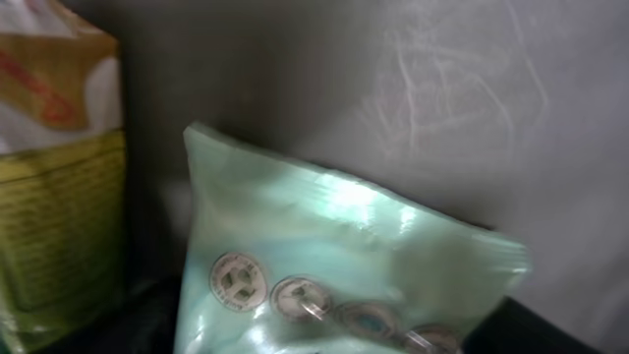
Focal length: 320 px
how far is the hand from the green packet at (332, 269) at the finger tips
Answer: 0.023 m.
